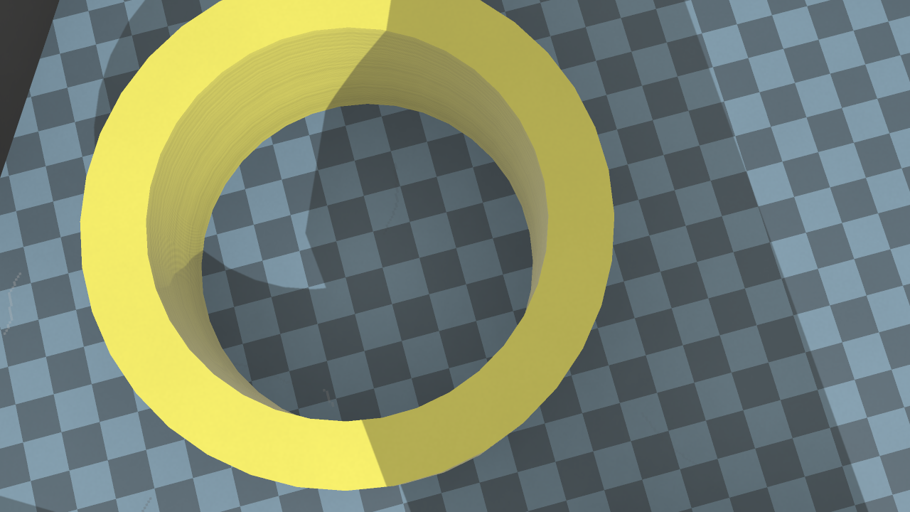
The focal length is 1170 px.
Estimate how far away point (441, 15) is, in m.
0.227
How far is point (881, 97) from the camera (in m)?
0.274
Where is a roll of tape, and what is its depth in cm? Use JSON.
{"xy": [275, 86], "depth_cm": 24.8}
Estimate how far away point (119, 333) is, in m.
0.216
